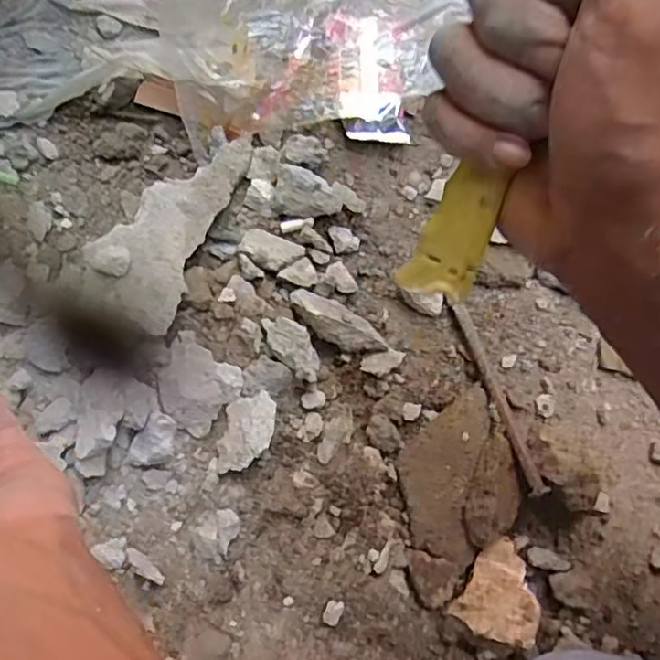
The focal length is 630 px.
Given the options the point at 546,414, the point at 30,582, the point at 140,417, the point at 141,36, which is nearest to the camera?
the point at 30,582

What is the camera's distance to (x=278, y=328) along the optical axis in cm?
43.4

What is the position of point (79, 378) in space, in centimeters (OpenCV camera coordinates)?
(-17.8, 3.5, 44.6)

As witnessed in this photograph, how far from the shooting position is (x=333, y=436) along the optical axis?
0.436 m

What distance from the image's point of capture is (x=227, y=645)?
0.395 m

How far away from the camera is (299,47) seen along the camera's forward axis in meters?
0.497

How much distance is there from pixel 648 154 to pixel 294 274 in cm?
29.1

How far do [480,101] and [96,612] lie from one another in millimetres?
240

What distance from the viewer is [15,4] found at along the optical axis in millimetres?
501

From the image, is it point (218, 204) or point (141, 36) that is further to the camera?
point (141, 36)

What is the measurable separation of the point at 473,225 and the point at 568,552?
0.309 metres

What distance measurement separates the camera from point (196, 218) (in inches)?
17.77

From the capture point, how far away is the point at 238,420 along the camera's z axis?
16.78 inches

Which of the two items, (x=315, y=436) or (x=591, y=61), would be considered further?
(x=315, y=436)

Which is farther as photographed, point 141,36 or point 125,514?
point 141,36

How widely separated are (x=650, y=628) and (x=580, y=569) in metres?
0.061

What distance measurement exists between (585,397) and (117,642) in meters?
0.363

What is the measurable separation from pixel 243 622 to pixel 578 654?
0.220m

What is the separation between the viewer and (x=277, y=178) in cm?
48.5

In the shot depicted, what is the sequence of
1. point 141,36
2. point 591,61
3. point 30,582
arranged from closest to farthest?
point 591,61 < point 30,582 < point 141,36

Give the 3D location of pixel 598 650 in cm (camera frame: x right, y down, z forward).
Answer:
(18.3, 21.8, 42.8)

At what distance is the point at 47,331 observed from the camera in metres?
0.449

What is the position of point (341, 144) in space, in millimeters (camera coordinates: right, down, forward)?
(9, -150, 509)
